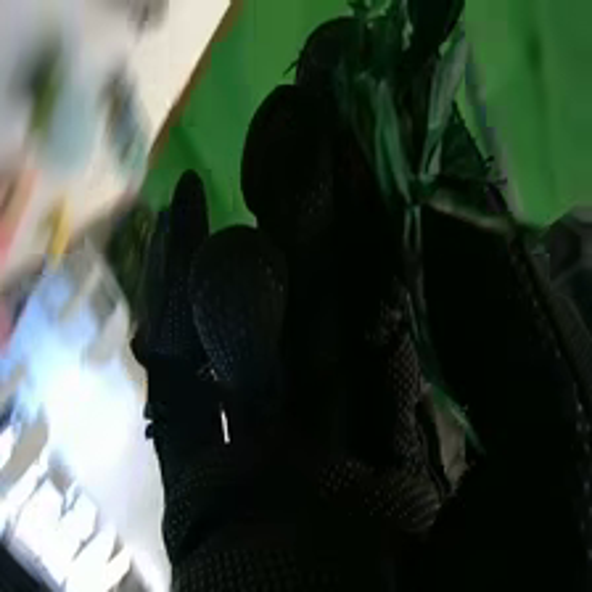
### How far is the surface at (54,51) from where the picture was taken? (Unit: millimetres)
193mm

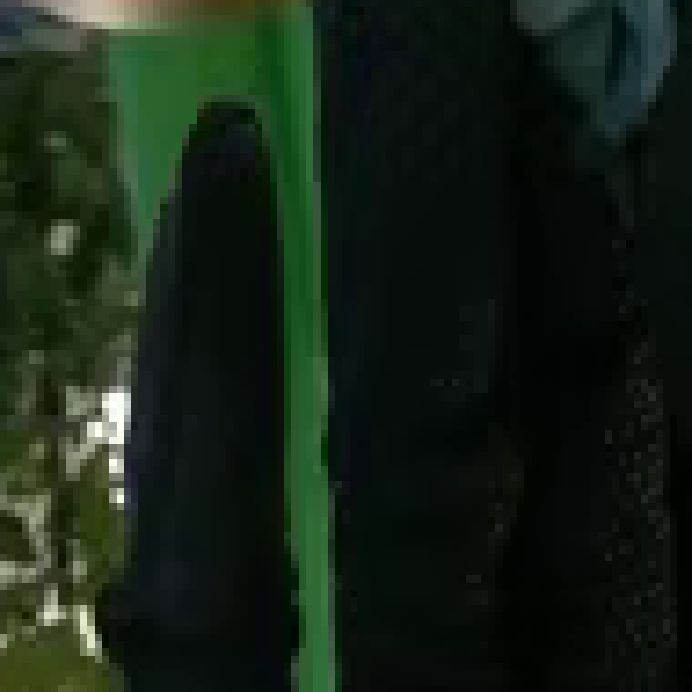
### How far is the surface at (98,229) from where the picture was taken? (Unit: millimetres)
2824mm

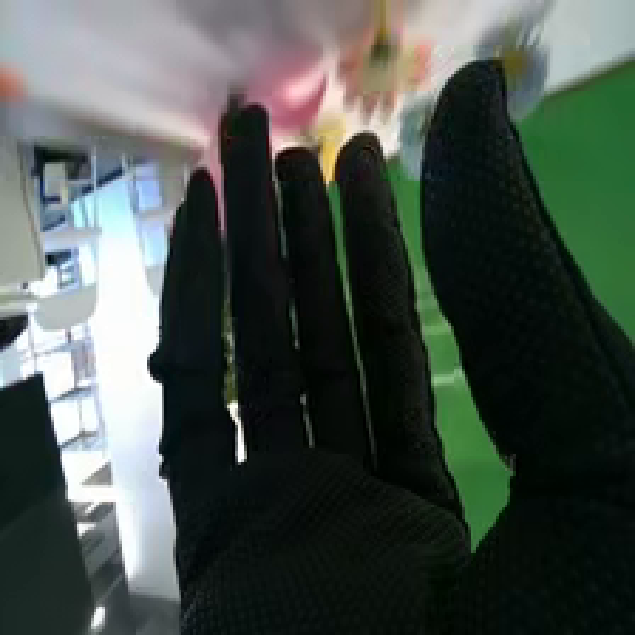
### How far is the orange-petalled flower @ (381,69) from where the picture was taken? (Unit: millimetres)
135mm

